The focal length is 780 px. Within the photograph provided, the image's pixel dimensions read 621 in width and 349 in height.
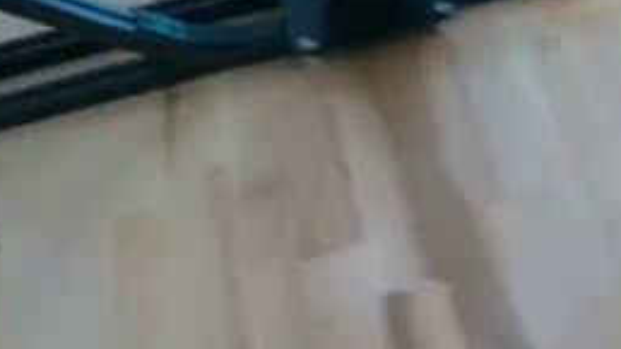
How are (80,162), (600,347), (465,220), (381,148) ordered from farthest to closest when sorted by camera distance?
1. (80,162)
2. (381,148)
3. (465,220)
4. (600,347)

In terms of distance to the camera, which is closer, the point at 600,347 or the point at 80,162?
the point at 600,347

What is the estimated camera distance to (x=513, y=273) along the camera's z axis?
49.5 cm

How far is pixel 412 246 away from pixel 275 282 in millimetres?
96

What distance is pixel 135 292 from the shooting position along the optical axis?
550 millimetres

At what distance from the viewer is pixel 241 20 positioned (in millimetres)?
657

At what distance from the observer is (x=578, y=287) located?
479 mm

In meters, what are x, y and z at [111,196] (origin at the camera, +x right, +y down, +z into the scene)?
(-0.145, 0.018, 0.600)

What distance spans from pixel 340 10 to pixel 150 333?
27.3cm

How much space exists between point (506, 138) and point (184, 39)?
0.252 metres

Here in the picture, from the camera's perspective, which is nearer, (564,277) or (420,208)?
(564,277)

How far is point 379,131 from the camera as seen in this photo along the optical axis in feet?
1.896

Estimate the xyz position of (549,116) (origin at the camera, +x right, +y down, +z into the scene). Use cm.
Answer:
(17.2, -4.1, 55.2)

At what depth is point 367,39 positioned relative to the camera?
62.2cm

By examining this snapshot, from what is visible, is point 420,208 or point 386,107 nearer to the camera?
point 420,208

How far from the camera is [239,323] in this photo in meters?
0.520

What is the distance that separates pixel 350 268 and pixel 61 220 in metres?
0.223

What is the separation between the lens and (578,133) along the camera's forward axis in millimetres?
539

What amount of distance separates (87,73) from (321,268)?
0.856 ft

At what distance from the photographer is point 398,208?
539mm

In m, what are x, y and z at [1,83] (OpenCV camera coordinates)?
(-0.247, -0.071, 0.675)

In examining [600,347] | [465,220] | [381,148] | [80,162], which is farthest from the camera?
[80,162]

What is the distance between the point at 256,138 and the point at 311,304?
14.6 centimetres
